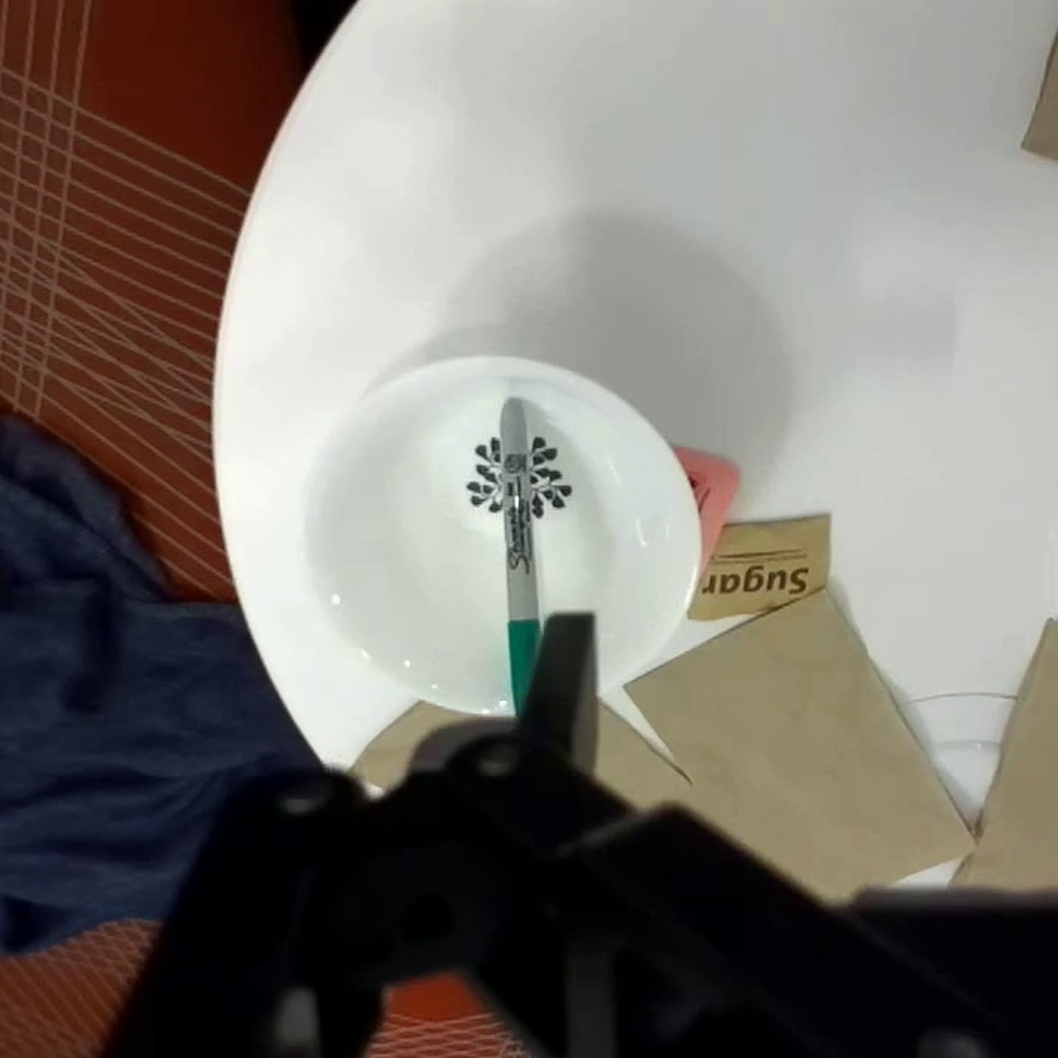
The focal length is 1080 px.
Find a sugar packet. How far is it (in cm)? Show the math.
Location: (767, 567)
Edges: (754, 522), (763, 613)
Size in pixels = √((763 − 754)² + (613 − 522)²) = 91 px
Physical size ≈ 4.3 cm
Distance = focal length × physical size / size in pixels = 1080 × 4.3 / 91 = 51.0 cm
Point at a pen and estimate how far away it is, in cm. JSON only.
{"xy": [519, 542], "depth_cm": 44.2}
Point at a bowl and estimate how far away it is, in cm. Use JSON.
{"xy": [394, 542], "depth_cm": 44.0}
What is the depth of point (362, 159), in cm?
40.2
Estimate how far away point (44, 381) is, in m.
0.718
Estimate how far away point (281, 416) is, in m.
0.444
